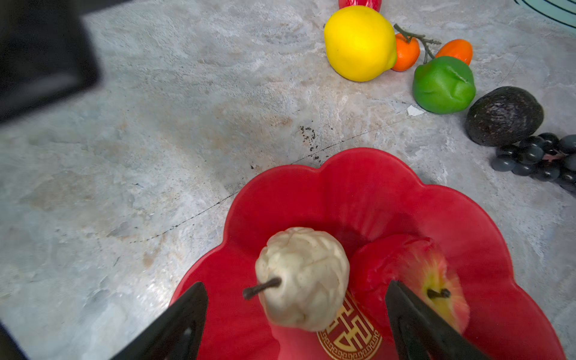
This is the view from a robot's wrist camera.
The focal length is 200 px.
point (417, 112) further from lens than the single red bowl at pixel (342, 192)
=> yes
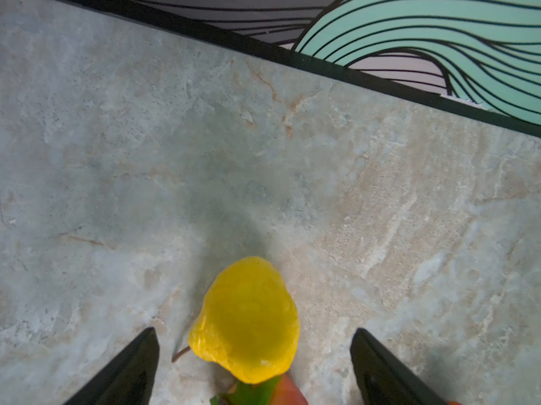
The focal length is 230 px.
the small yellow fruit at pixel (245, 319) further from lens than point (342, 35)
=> no
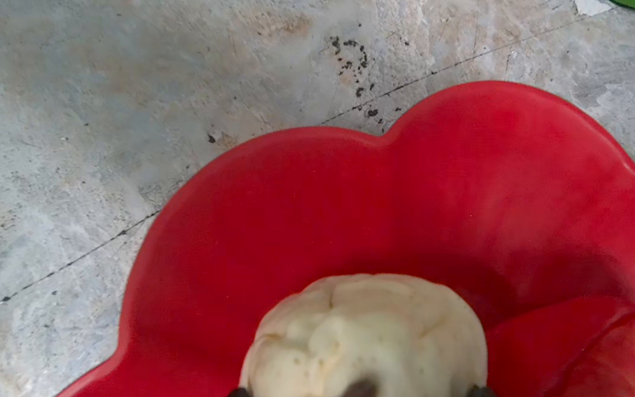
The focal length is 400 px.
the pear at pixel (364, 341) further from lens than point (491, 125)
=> no
